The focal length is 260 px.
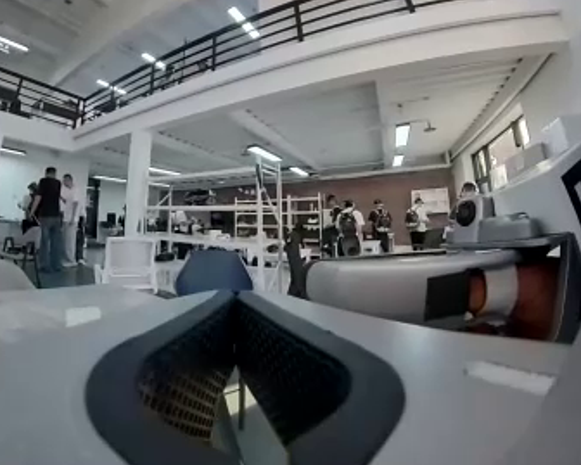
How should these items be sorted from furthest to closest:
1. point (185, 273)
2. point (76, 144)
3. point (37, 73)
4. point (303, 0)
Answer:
point (37, 73)
point (76, 144)
point (303, 0)
point (185, 273)

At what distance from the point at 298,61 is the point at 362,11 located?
40.55 inches

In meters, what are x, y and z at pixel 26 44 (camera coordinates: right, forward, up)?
(-6.891, 3.444, 4.646)

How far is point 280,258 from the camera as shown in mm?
3301

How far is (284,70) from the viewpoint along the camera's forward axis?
2.429 metres

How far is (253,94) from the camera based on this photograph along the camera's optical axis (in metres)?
2.584

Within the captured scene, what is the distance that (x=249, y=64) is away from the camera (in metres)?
2.486

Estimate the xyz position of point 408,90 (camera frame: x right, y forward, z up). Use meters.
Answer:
(1.657, 3.096, 1.767)

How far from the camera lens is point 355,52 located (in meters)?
2.187

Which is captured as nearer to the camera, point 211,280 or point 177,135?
point 211,280

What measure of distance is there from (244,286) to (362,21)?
2.931 metres

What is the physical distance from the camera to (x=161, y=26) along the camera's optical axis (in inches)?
172.26

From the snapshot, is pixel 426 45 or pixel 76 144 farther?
pixel 76 144

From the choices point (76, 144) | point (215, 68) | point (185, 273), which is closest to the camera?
point (185, 273)

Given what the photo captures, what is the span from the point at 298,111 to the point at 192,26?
3.922 meters

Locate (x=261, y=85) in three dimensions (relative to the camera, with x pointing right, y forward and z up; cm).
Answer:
(-26.4, 253.7, 159.0)

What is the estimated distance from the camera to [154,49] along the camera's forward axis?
16.866 ft

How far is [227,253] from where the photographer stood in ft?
5.081

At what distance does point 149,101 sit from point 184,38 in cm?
356.4

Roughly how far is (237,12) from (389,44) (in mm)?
4200

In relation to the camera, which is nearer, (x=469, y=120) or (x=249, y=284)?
(x=249, y=284)

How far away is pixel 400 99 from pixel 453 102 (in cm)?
99.1

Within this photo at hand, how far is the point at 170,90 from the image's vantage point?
2.896 metres
